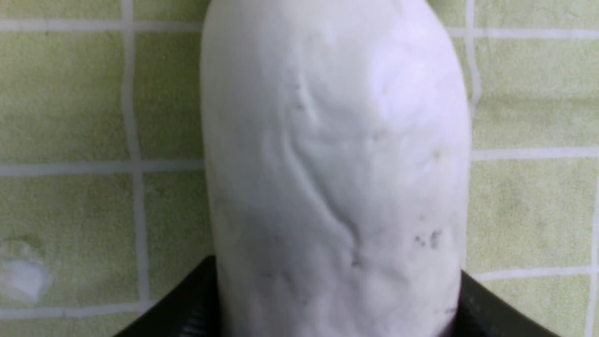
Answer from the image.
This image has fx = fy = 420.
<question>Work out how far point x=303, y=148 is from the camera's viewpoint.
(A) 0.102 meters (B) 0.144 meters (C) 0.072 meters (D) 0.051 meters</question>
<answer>(C) 0.072 meters</answer>
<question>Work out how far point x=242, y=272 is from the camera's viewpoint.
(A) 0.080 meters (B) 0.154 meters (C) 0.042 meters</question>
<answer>(A) 0.080 meters</answer>
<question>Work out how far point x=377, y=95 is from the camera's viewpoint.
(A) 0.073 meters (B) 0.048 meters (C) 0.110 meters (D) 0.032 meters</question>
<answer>(A) 0.073 meters</answer>
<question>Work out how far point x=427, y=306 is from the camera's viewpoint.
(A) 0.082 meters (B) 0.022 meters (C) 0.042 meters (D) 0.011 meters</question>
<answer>(A) 0.082 meters</answer>
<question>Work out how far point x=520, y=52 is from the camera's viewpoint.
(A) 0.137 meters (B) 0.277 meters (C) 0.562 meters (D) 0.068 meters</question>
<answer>(A) 0.137 meters</answer>
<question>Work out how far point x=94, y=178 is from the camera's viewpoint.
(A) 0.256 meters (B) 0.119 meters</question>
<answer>(B) 0.119 meters</answer>
